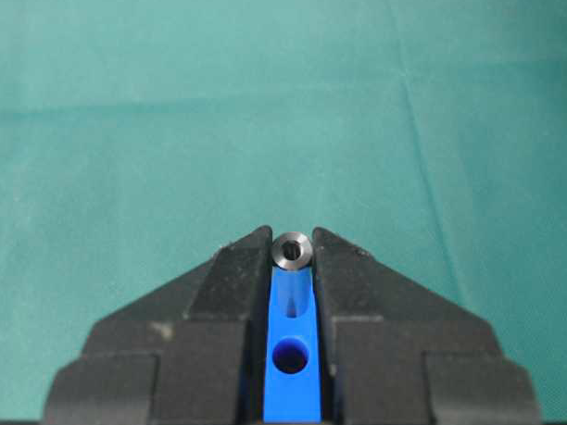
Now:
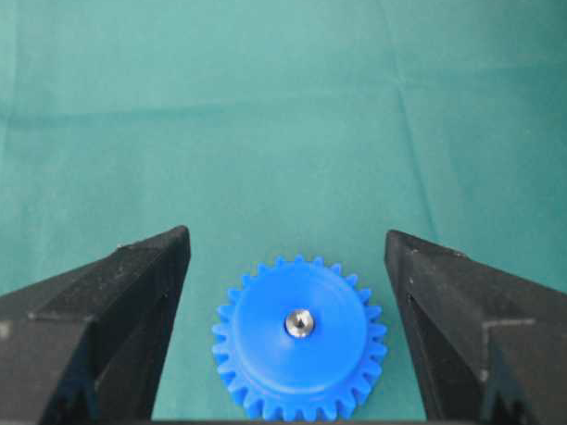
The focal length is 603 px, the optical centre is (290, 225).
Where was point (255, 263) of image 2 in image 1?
hidden
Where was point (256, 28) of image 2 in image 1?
[247, 15]
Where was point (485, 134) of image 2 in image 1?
[500, 134]
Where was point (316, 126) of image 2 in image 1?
[312, 123]
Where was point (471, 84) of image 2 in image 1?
[483, 79]
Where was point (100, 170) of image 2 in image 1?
[70, 171]
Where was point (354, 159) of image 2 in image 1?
[354, 161]
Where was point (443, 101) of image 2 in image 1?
[452, 97]
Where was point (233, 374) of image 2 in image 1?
hidden
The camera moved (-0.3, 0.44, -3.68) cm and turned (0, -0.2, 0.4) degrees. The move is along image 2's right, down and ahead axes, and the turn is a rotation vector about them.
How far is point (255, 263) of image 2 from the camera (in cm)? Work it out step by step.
In image 1: hidden, so can't triangulate
Depth ≈ 32.4 cm
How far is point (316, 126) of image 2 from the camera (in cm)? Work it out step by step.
In image 1: (312, 123)
Lens distortion: small
With the camera's turn undone = (312, 123) rotated by (0, 0.2, -0.4) degrees = (313, 123)
Shift in x = 313 - 316 = -3 px, too small to triangulate
Depth ≈ 36.7 cm
